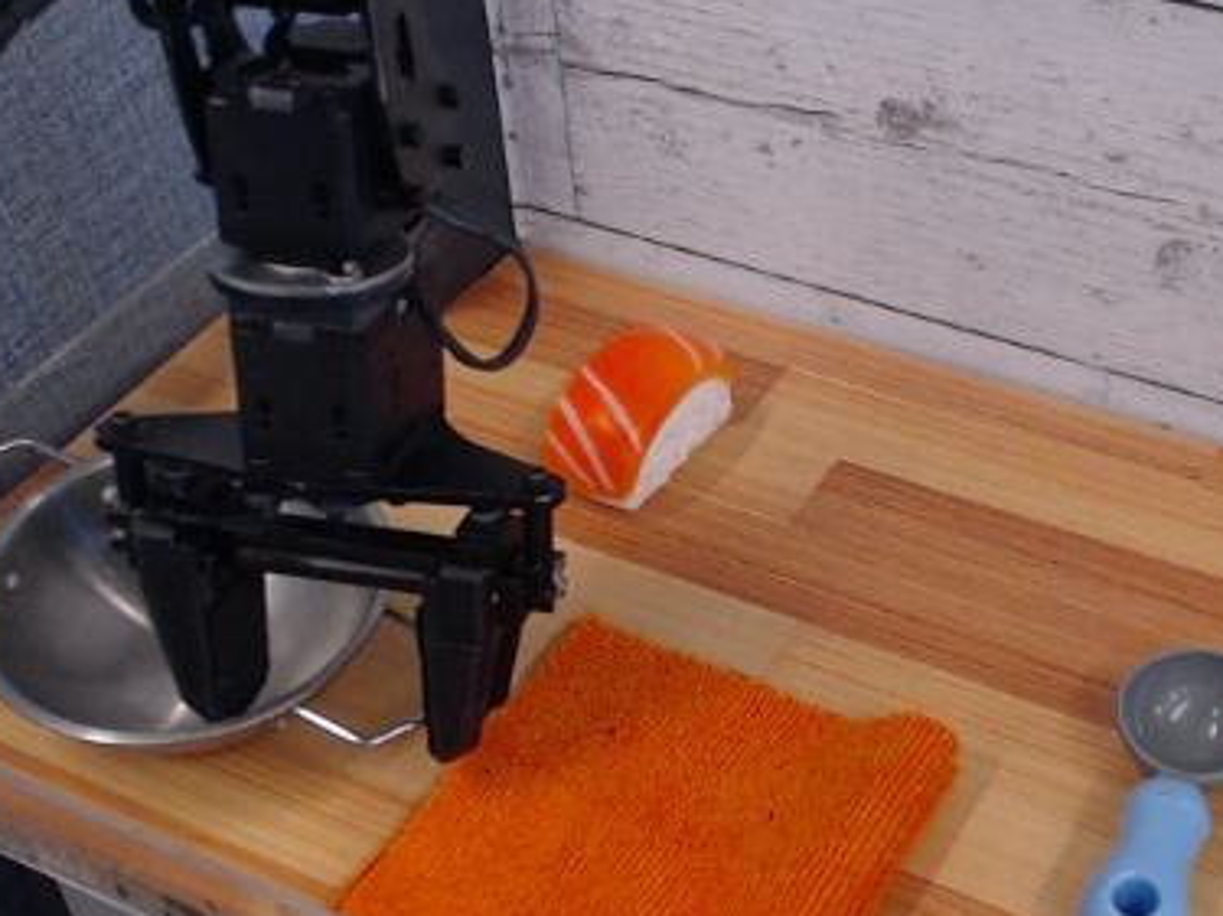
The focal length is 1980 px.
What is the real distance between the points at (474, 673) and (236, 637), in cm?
6.4
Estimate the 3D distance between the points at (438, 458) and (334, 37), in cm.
8.7
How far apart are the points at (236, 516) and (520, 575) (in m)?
0.066
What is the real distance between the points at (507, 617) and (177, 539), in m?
0.071
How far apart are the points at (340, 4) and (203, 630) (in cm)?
14.4
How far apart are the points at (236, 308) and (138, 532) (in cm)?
5.9
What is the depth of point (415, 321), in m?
0.420
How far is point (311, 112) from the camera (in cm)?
36.7
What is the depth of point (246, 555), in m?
0.430
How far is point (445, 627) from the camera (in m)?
0.418
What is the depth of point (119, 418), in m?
0.428
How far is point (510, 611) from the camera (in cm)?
43.2
